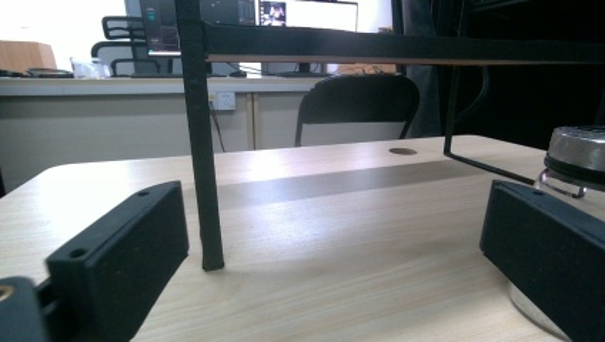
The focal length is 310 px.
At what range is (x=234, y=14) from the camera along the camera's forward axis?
6.071 ft

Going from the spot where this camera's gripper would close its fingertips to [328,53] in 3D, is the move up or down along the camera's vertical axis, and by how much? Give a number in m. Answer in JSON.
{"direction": "up", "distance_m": 0.075}

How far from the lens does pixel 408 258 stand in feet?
0.710

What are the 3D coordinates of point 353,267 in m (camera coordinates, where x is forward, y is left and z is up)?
(0.208, -0.034, -0.064)

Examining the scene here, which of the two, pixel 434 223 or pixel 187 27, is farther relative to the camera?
pixel 434 223

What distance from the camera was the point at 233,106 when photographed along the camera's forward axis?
1540mm

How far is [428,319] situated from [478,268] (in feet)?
0.226

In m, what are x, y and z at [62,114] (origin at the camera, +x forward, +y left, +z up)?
(1.302, 1.017, 0.241)

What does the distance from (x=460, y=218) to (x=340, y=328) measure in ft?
0.576

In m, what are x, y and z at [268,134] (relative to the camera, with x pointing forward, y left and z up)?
(1.660, 0.179, 0.198)

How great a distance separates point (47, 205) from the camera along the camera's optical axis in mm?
334

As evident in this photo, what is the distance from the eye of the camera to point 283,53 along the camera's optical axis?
165mm

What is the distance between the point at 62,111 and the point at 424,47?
155.8cm

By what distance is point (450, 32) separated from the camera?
4.555 ft

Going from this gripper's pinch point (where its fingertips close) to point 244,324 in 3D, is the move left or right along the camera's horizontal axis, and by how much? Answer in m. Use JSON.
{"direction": "left", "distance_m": 0.040}

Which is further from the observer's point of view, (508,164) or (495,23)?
(495,23)

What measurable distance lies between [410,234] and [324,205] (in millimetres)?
87

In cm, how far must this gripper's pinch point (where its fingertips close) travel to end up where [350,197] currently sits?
21.9

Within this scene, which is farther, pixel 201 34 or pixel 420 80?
pixel 420 80

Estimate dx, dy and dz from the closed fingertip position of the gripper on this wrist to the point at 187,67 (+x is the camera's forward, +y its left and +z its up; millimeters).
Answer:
(29, 62, 55)

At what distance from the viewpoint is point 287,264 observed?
210mm

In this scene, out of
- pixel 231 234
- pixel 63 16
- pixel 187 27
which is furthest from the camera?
pixel 63 16

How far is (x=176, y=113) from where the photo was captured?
146.7 centimetres

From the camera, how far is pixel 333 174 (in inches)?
15.81

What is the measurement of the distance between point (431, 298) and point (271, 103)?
151.8 centimetres

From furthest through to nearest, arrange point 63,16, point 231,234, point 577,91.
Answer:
point 63,16 → point 577,91 → point 231,234

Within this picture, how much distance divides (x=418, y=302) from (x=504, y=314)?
0.144 ft
